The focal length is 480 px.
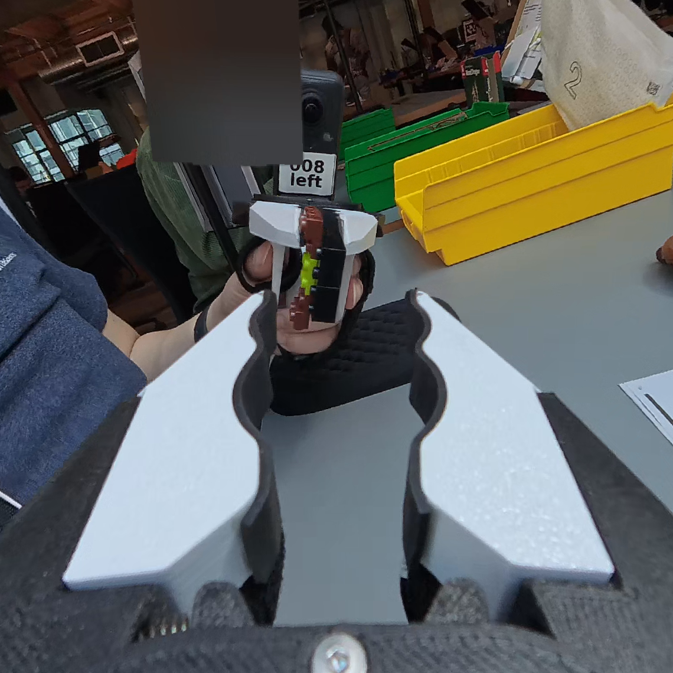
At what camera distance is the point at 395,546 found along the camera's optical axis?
25.9 cm

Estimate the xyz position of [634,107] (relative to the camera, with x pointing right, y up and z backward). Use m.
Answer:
(0.315, 0.242, -0.492)

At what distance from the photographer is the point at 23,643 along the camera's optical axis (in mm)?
57

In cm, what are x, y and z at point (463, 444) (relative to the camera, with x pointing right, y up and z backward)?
(2.2, -1.9, -8.1)

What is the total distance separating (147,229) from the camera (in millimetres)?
1372

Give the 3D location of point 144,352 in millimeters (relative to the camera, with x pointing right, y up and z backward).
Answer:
(-184, -15, -461)

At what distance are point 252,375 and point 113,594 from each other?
0.05 m

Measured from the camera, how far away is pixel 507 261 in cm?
51.6

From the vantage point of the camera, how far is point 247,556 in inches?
2.87

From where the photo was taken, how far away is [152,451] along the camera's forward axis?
0.08 meters

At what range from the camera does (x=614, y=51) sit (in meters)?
0.49

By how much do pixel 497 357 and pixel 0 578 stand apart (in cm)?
9.2

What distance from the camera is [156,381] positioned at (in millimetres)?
97

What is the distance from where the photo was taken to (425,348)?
0.10 meters
